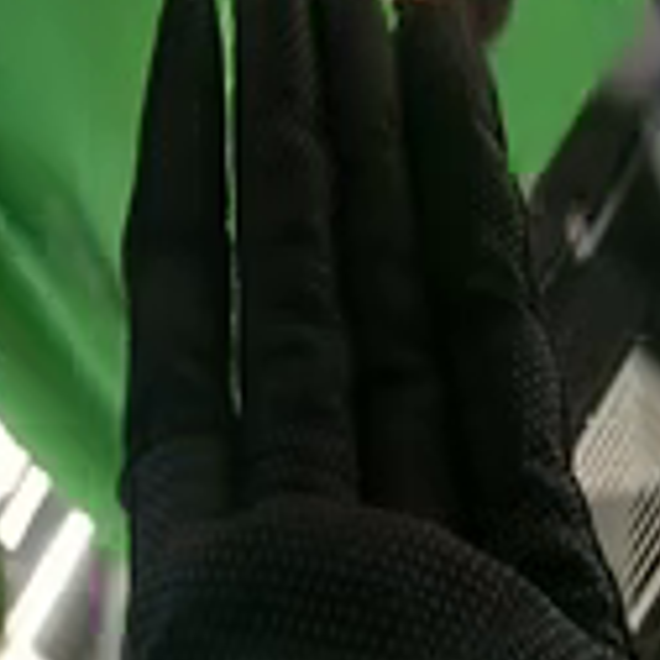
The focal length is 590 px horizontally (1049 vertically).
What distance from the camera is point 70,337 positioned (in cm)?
134.0

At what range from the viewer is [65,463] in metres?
1.394

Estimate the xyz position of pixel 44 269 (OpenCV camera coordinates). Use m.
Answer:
(-0.619, -0.075, 1.296)

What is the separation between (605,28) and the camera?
160.5cm

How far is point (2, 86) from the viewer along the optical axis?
1.204 m

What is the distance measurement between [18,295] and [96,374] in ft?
0.623

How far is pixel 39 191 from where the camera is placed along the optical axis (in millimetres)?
1260

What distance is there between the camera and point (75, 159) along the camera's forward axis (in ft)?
4.144

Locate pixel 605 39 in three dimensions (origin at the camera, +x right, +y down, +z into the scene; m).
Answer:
(0.778, -0.462, 1.619)

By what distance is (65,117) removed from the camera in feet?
4.068

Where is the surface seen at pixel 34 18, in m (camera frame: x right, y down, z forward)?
(-0.598, -0.355, 1.185)

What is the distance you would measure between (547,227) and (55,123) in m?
2.866

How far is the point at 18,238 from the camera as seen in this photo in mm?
1272

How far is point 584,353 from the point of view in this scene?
3.121 metres
